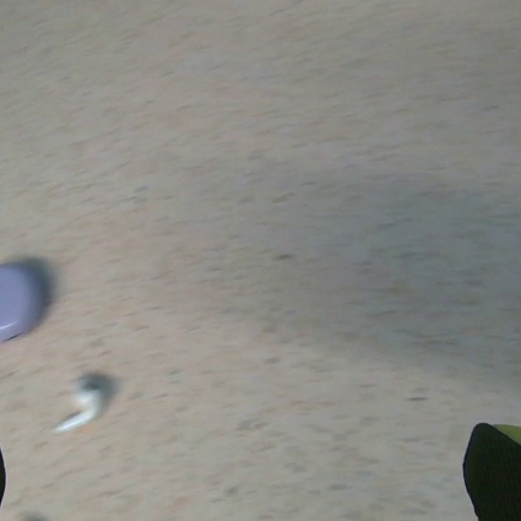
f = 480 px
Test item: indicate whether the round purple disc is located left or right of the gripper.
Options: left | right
left
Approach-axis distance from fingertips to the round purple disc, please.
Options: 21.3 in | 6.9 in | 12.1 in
6.9 in
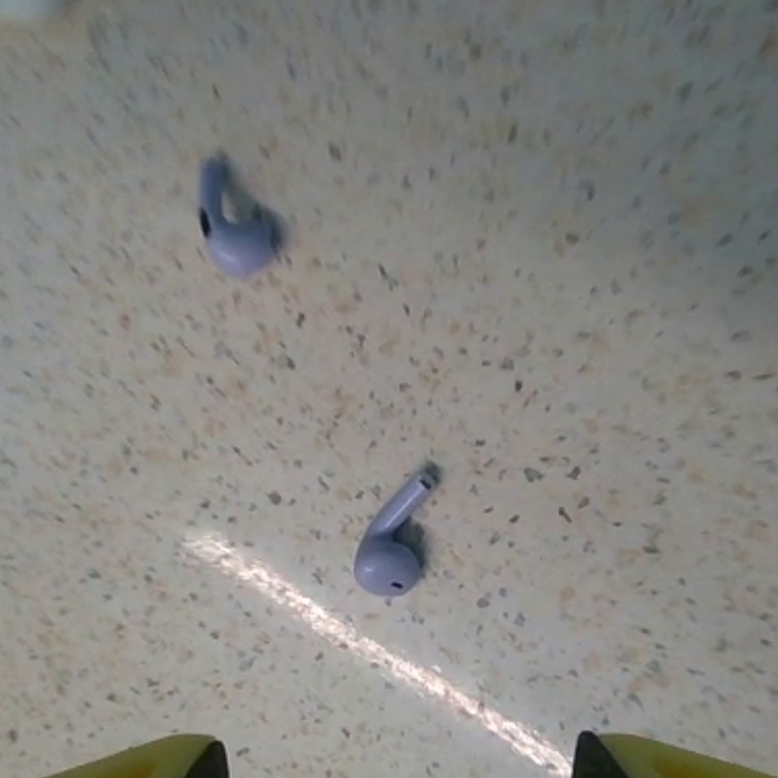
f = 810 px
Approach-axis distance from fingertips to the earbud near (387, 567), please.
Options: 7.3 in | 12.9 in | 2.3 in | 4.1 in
4.1 in
